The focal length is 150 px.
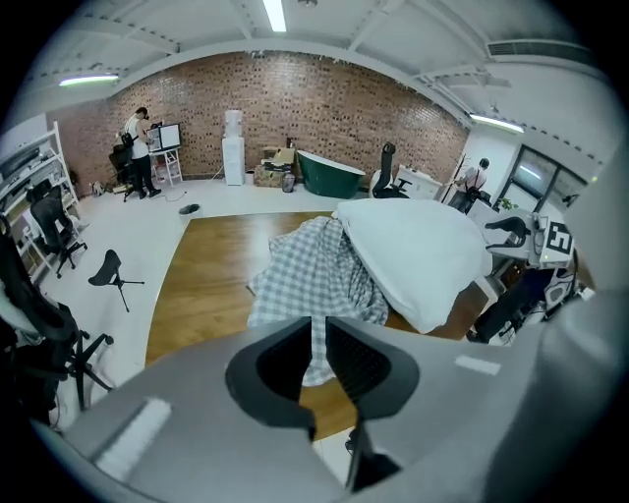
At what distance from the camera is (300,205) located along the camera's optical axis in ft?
7.131

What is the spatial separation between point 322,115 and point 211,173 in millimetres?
2463

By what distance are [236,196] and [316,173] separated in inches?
53.61

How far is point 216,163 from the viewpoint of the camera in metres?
2.409

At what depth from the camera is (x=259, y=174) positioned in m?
2.399

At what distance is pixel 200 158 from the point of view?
2260 mm

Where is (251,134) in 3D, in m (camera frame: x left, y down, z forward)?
(1.270, -2.065, 2.237)

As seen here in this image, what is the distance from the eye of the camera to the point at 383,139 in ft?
8.665

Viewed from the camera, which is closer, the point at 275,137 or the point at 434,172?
the point at 275,137

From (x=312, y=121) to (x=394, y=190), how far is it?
1952mm

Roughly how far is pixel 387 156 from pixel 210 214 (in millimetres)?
2577

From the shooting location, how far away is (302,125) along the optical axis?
2.305 m

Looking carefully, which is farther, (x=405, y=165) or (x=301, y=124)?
(x=405, y=165)

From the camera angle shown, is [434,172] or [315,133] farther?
[434,172]

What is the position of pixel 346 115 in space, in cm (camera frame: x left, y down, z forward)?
(-50.8, -247.9, 228.0)

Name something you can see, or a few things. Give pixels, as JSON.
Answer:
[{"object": "checked pillowcase", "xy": [315, 270]}]

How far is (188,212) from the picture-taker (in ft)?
3.940

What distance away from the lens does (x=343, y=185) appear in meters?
2.556
